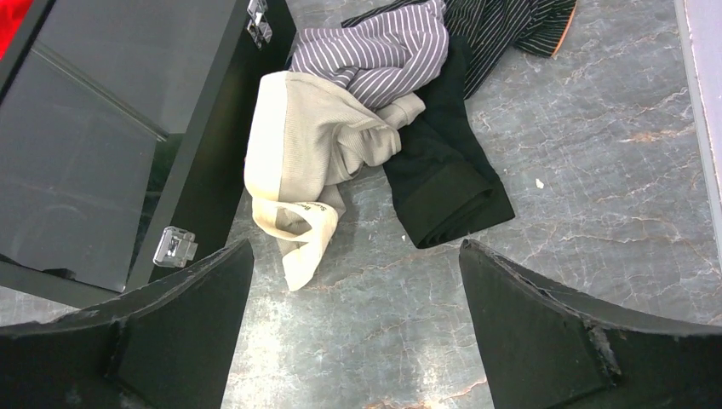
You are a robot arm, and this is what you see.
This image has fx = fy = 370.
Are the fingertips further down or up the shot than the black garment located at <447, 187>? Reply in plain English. The fingertips are further down in the shot.
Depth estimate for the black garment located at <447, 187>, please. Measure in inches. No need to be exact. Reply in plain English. Depth: 13in.
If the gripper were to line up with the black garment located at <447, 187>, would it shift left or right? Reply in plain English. For the black garment located at <447, 187>, it's right.
